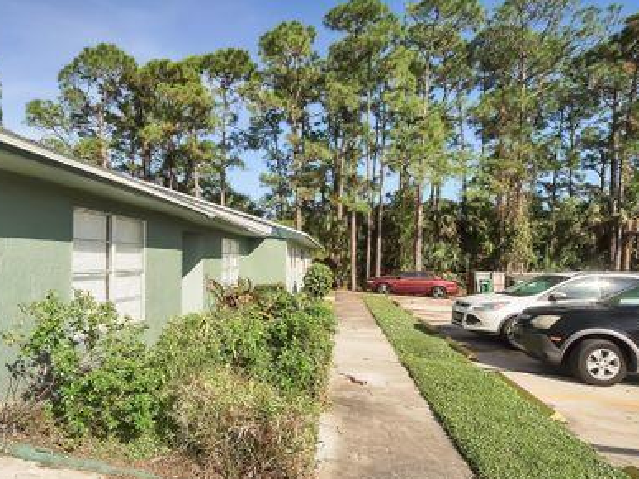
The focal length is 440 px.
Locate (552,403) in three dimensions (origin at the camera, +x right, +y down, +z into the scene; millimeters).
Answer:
(2898, 2162, 6410)

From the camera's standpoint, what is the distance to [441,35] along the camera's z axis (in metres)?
29.8

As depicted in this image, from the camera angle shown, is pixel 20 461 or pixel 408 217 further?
pixel 408 217

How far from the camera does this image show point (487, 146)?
31173mm

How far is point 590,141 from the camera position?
33112 mm

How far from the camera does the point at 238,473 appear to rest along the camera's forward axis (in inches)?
128

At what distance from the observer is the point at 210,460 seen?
10.8 ft

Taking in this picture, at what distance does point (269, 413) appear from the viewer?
11.1 feet

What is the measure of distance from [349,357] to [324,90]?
2210 cm

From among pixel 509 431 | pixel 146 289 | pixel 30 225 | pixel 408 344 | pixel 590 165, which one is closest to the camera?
pixel 30 225

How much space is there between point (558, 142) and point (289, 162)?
61.8 feet

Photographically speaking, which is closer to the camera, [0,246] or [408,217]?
[0,246]

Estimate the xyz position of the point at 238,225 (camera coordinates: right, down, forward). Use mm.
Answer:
(-1940, -314, 9964)

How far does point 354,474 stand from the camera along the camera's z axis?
3826mm

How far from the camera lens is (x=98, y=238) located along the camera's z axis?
5418 millimetres

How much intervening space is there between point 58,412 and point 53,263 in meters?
1.55

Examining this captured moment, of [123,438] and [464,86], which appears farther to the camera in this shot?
[464,86]

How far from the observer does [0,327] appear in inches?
138

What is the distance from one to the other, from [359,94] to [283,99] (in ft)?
14.9

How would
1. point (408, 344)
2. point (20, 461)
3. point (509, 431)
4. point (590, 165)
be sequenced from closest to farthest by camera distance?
point (20, 461) < point (509, 431) < point (408, 344) < point (590, 165)

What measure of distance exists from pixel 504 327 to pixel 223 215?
21.3 feet

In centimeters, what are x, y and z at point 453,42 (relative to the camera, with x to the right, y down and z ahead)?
(756, -1192, 2992)

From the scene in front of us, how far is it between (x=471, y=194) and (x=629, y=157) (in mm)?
9101
